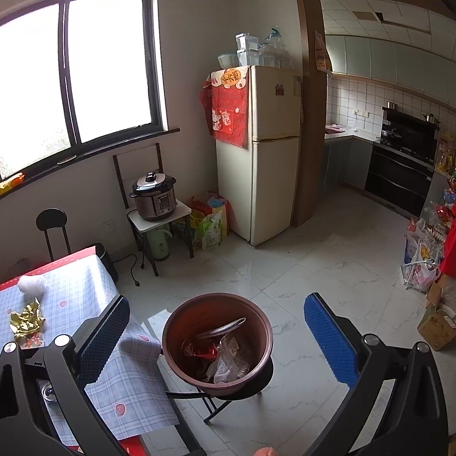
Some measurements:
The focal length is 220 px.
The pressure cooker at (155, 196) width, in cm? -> Approx. 29.2 centimeters.
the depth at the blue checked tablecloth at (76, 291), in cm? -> Approx. 53.3 centimeters.
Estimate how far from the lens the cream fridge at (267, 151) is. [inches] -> Approx. 52.3 inches.
